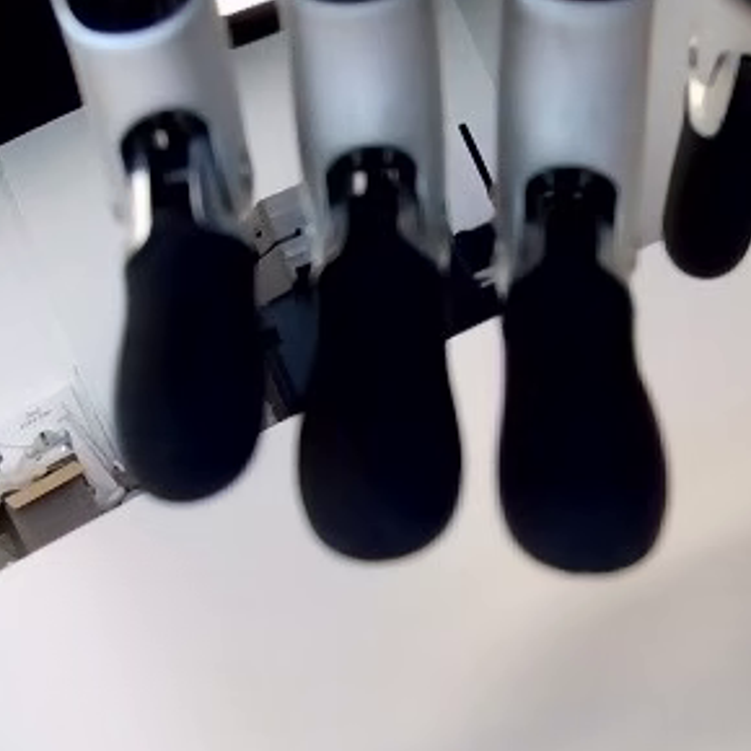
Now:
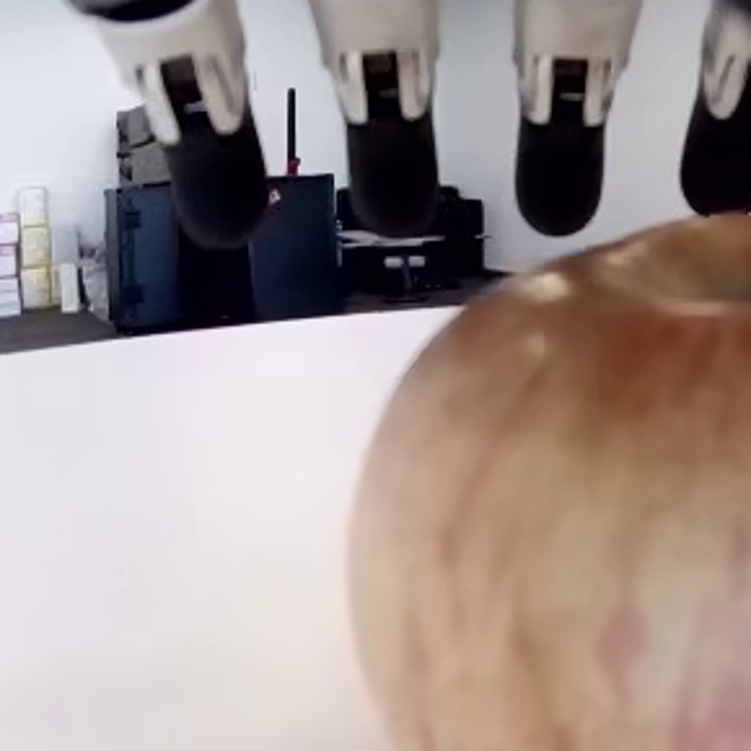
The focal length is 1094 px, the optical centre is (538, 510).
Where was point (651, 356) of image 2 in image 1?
out of view
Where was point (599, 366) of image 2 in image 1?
out of view
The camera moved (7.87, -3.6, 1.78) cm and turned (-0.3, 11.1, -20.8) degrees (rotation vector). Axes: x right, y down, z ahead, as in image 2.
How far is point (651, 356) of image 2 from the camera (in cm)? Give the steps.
In image 1: out of view, so can't triangulate
Estimated depth ≈ 7.2 cm
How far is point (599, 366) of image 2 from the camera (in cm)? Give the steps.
In image 1: out of view, so can't triangulate
Estimated depth ≈ 7.3 cm
